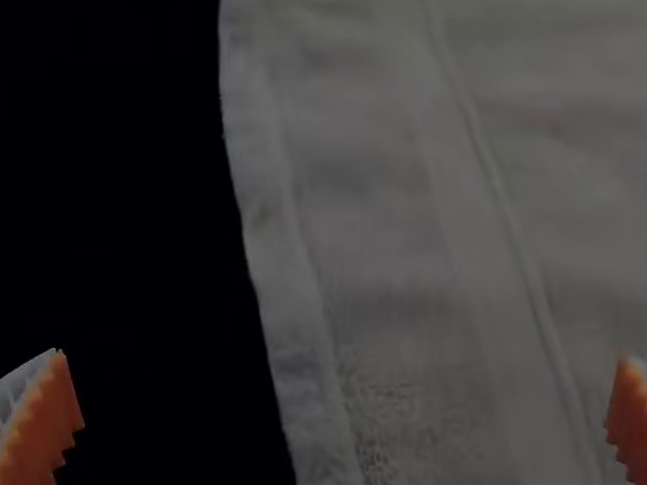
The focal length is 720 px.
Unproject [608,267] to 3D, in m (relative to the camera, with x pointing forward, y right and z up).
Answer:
(0.227, 0.097, -0.008)

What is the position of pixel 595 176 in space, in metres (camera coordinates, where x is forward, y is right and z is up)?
(0.244, 0.099, 0.024)

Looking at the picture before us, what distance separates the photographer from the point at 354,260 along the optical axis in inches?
8.59

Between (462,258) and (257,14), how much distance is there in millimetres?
119

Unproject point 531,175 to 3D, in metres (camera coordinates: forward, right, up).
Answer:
(0.240, 0.072, 0.024)

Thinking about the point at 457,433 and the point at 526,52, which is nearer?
the point at 457,433

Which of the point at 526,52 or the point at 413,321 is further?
the point at 526,52

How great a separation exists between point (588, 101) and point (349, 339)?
139mm

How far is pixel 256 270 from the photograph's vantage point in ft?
0.697

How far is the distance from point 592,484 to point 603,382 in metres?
0.034

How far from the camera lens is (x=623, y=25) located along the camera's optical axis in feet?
0.941

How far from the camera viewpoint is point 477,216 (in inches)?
9.06

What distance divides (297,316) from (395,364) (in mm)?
32

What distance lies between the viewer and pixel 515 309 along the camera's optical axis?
0.216m

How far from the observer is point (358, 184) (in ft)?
0.755

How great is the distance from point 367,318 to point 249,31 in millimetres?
117

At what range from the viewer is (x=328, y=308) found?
209mm

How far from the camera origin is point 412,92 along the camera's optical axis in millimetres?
250

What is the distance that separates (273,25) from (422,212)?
0.092 m

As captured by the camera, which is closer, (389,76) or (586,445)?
(586,445)

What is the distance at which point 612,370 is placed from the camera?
0.210 meters
